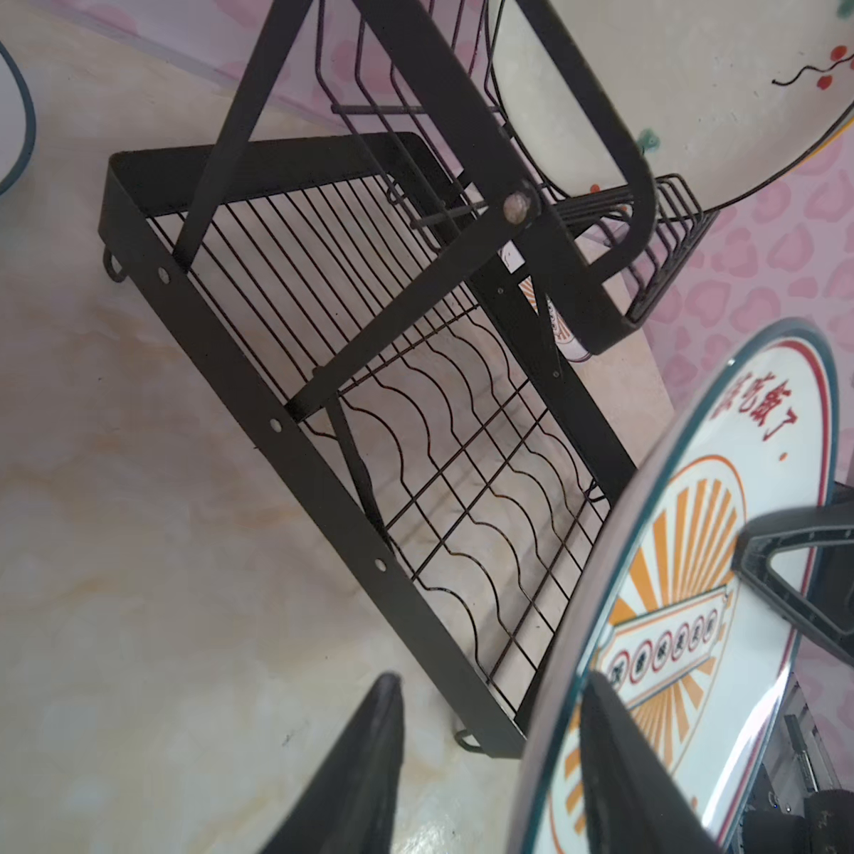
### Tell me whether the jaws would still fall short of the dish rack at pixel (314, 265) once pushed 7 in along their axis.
yes

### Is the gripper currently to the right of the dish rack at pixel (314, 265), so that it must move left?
yes

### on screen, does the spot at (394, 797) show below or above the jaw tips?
below

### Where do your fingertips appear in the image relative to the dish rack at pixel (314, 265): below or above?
below

